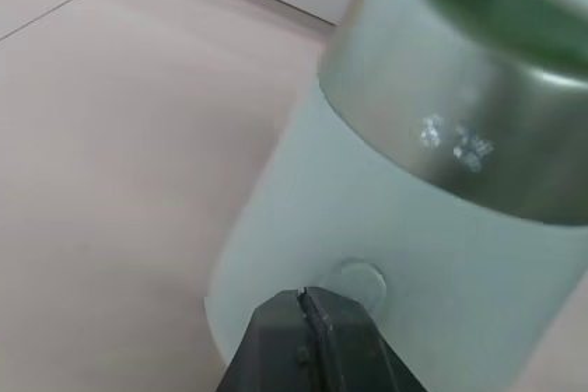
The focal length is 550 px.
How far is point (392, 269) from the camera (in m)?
0.10
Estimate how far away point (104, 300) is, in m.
0.19
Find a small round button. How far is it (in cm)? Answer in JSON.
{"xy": [361, 279], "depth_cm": 10.1}
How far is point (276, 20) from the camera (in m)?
0.38
